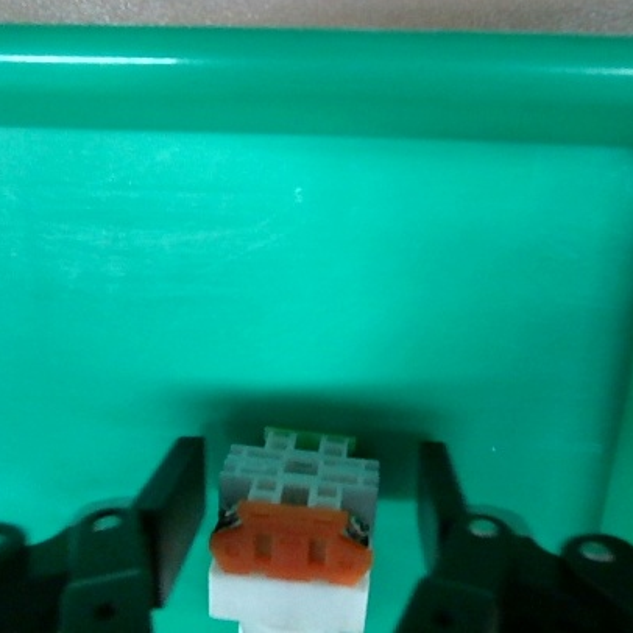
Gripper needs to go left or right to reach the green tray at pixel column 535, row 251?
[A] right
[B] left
[A] right
